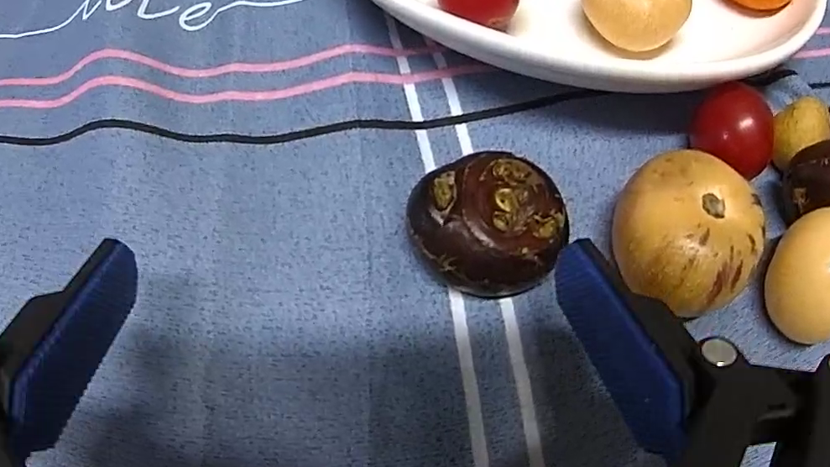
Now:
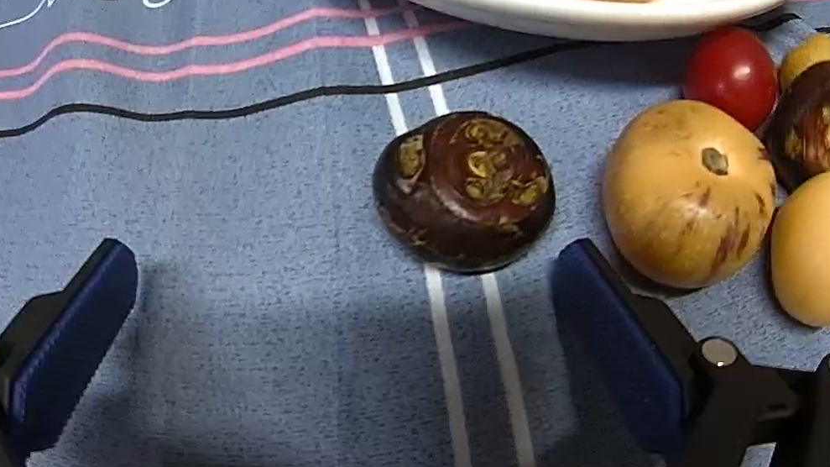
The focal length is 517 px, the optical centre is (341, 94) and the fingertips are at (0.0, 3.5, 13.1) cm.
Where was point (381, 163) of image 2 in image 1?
[416, 195]
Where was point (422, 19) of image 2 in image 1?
[450, 61]
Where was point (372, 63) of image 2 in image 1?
[403, 100]
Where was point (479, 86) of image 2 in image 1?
[501, 127]
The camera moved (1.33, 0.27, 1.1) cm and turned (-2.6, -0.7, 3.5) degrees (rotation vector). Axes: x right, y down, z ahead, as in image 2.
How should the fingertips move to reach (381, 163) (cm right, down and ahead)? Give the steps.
In image 1: (416, 195)
Lens distortion: small
With the camera's turn undone = (416, 195) rotated by (2.6, 0.7, -3.5) degrees = (427, 166)
Shift in x = 427 - 381 = 46 px
Pixels from centre = 427 - 341 = 86 px
Depth = (focal length × move right - pixels from centre × move ahead) / shift = (517 × 1.33 - 86 × 1.1) / 46 = (687.61 - 94.6) / 46 = 593.01 / 46 = 12.9 cm
Right of the camera = (x - centre x) × depth / focal length = (381 - 341) × 12.9 / 517 = 1.0 cm
Down from the camera = (y - centre y) × depth / focal length = (163 - 94) × 12.9 / 517 = 1.7 cm
From the fingertips = (right, down, depth) - fingertips = (1.0, 1.7, 12.9) - (0.0, 3.5, 13.1) = (1.0, -1.8, -0.2) cm
Between the fingers? maybe
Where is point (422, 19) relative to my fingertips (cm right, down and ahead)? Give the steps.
In image 1: (450, 61)
Lens distortion: small
With the camera's turn undone = (450, 61) rotated by (2.6, 0.7, -3.5) degrees = (454, 30)
Shift in x = 454 - 422 = 32 px
Pixels from centre = 454 - 341 = 113 px
Depth = (focal length × move right - pixels from centre × move ahead) / shift = (517 × 1.33 - 113 × 1.1) / 32 = (687.61 - 124.3) / 32 = 563.31 / 32 = 17.6 cm
Right of the camera = (x - centre x) × depth / focal length = (422 - 341) × 17.6 / 517 = 2.8 cm
Down from the camera = (y - centre y) × depth / focal length = (19 - 94) × 17.6 / 517 = -2.6 cm
From the fingertips = (right, down, depth) - fingertips = (2.8, -2.6, 17.6) - (0.0, 3.5, 13.1) = (2.8, -6.1, 4.5) cm
Between the fingers? no
